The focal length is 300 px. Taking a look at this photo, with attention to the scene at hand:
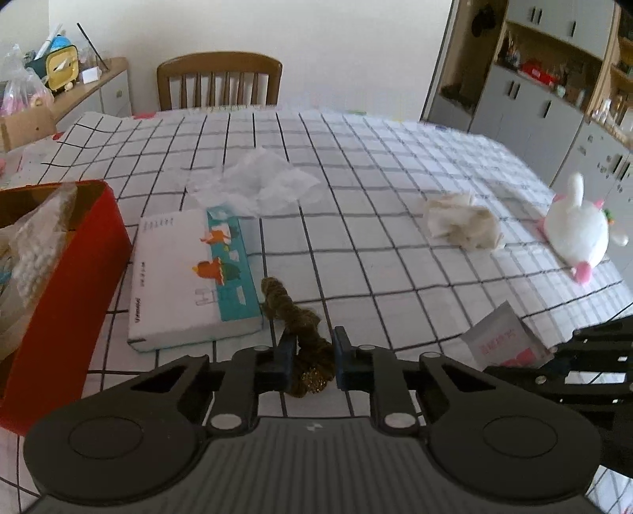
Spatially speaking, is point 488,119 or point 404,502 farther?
point 488,119

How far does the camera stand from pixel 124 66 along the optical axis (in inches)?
27.49

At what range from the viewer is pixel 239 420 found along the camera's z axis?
5.9cm

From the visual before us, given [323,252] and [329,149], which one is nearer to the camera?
[323,252]

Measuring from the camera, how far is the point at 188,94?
0.89m

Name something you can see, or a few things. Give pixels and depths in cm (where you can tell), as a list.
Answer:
- wooden chair (219, 63): 79.3 cm
- clear plastic bag (261, 182)
- white plush toy (578, 233)
- tissue box (190, 273): 18.0 cm
- crumpled beige cloth (461, 222): 26.7 cm
- table (356, 158): 36.5 cm

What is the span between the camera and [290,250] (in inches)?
9.36

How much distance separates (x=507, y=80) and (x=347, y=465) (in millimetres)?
2666

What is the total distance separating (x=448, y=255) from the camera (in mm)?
261

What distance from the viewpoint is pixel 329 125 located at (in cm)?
43.2

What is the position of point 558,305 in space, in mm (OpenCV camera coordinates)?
(263, 46, 236)

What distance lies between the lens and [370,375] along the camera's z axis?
9.5 cm

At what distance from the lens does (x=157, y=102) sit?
89.3cm

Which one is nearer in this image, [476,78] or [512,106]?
[512,106]

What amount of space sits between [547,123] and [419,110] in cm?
119.8

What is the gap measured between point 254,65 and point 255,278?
89.3 centimetres

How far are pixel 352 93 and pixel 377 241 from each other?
3.551 feet

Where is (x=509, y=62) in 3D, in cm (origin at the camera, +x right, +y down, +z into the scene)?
(158.3, -162.8, 158.5)
